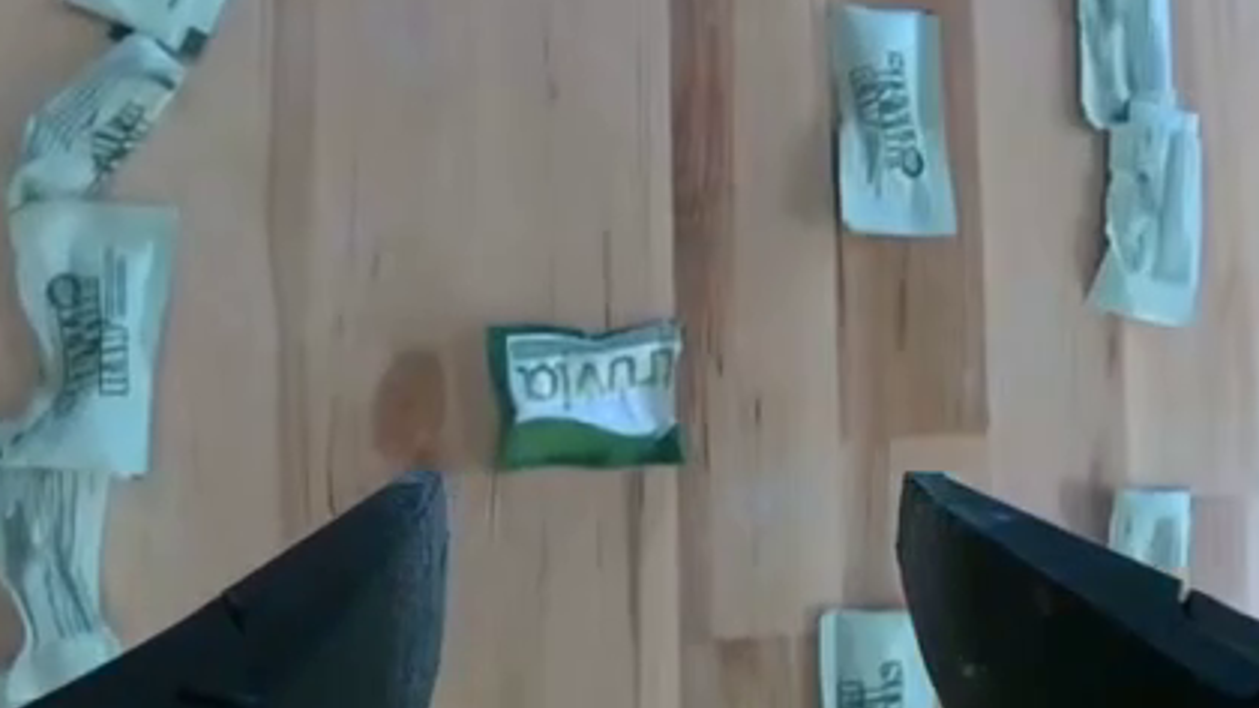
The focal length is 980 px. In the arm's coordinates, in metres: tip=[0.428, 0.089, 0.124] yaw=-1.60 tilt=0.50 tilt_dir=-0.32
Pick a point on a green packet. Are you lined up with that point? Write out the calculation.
Green packet: pixel (589, 385)
Spot straight below the gripper: (552, 477)
Error right in the image ≈ 0.008 m
Error up in the image ≈ 0.022 m
Image right, in the arm's axes = (cos(yaw), sin(yaw)) = (cos(-1.60), sin(-1.60)) = (-0.029, -1.000)
Image up, in the arm's axes = (-sin(yaw), cos(yaw)) = (1.000, -0.029)
Move = error right × image right + error up × image up = 0.008 × (-0.029, -1.000) + 0.022 × (1.000, -0.029) = (0.022, -0.009) m
New position = tip + move = (0.428, 0.089) + (0.022, -0.009) = (0.450, 0.080) m
Length of the move = √(0.022² + (-0.009)²) = 0.024 m
Lined up (within 0.02 m)? 0.024 ≥ 0.02, so no
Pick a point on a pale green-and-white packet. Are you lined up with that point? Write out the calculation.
Pale green-and-white packet: pixel (894, 160)
Spot straight below the gripper: (552, 477)
Error right in the image ≈ 0.090 m
Error up in the image ≈ 0.084 m
Image right, in the arm's axes = (cos(yaw), sin(yaw)) = (cos(-1.60), sin(-1.60)) = (-0.029, -1.000)
Image up, in the arm's axes = (-sin(yaw), cos(yaw)) = (1.000, -0.029)
Move = error right × image right + error up × image up = 0.090 × (-0.029, -1.000) + 0.084 × (1.000, -0.029) = (0.081, -0.092) m
New position = tip + move = (0.428, 0.089) + (0.081, -0.092) = (0.509, -0.003) m
Length of the move = √(0.081² + (-0.092)²) = 0.123 m
Lined up (within 0.02 m)? 0.123 ≥ 0.02, so no
